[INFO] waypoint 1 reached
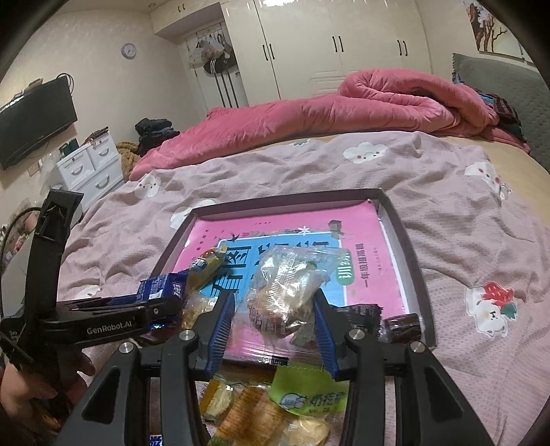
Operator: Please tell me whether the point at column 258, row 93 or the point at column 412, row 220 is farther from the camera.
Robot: point at column 258, row 93
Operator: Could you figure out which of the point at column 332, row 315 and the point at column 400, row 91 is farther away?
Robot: point at column 400, row 91
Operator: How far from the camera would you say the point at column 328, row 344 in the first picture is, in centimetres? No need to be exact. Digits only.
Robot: 8
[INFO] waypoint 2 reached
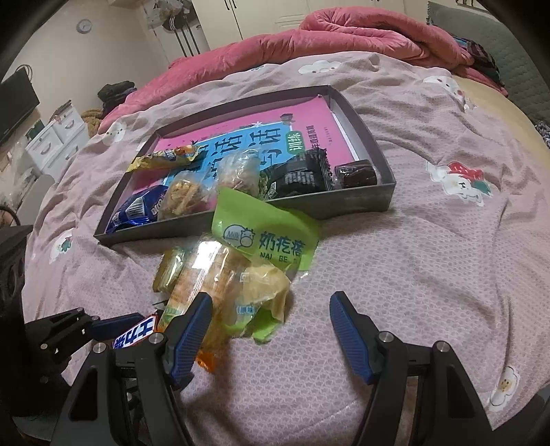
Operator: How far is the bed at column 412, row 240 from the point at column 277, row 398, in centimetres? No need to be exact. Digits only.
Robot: 14
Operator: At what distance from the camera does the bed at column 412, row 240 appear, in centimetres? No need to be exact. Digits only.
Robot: 13
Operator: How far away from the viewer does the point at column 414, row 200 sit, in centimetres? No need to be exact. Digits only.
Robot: 14
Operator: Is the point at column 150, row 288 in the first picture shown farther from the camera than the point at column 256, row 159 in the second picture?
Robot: Yes
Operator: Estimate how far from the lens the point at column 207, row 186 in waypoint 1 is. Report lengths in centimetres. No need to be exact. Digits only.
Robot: 40
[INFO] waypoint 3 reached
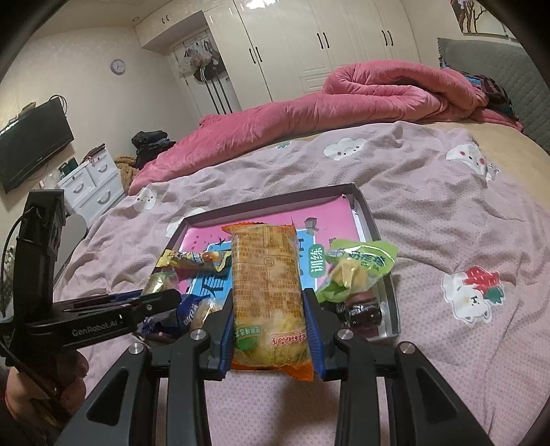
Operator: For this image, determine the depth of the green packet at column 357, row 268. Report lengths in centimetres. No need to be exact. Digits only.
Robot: 16
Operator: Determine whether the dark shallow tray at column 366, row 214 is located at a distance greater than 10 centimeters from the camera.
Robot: Yes
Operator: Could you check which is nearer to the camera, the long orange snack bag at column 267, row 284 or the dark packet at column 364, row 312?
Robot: long orange snack bag
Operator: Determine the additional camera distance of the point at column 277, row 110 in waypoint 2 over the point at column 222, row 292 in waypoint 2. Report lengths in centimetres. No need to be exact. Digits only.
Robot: 14
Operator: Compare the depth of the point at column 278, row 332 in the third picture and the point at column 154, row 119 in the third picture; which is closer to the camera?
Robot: point at column 278, row 332 in the third picture
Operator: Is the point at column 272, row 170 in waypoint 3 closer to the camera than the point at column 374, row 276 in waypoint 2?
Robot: No
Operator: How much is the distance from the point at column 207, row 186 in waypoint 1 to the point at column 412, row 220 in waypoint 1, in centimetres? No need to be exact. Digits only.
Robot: 36
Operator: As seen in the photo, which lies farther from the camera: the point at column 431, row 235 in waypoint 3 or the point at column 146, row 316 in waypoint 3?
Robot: point at column 431, row 235 in waypoint 3
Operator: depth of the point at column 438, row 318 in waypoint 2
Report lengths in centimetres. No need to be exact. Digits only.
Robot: 9
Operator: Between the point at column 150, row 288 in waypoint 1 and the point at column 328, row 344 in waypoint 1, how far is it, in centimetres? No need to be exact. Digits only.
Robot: 19
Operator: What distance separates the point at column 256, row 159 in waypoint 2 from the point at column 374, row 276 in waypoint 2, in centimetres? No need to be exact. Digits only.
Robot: 13
